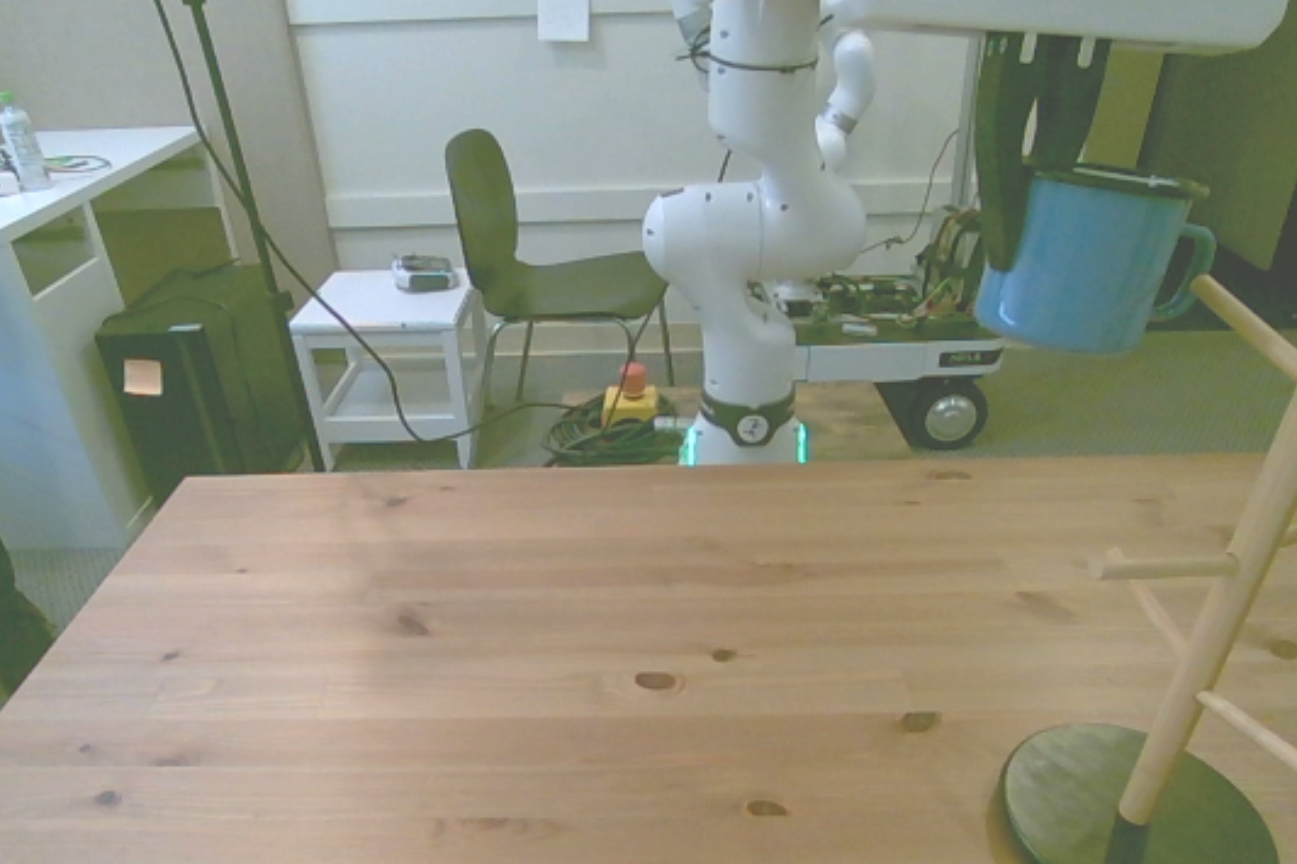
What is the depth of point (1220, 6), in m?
0.411
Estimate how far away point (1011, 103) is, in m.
0.424
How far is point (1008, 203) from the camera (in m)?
0.440
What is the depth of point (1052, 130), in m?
0.430
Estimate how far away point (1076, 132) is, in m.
0.431
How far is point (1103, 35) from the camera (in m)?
0.416
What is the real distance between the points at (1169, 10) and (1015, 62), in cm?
6.6
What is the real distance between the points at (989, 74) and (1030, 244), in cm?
7.9
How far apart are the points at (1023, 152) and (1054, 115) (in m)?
0.020
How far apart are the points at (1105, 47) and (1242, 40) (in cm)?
6.0
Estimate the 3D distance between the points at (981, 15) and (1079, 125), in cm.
7.0
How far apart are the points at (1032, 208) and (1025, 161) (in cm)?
2.1
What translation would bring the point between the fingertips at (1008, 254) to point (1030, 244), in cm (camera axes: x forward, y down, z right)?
-1.2, -0.1, 0.5
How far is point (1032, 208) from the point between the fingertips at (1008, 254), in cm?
2.4
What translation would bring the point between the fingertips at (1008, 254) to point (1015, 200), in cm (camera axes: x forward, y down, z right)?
-2.0, -1.9, -0.5
